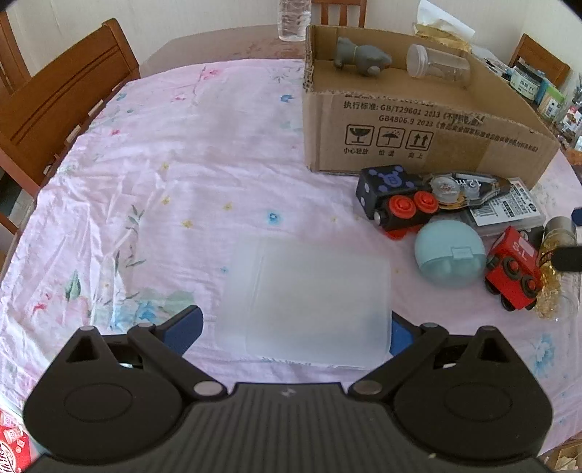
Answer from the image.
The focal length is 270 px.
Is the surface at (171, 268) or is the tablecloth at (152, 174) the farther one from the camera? tablecloth at (152, 174)
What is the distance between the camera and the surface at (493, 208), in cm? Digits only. 17.6
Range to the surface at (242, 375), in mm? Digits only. 143
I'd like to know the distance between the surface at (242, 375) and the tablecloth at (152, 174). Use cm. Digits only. 19.0
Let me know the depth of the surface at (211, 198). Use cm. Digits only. 20.8
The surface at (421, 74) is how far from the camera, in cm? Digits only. 29.1
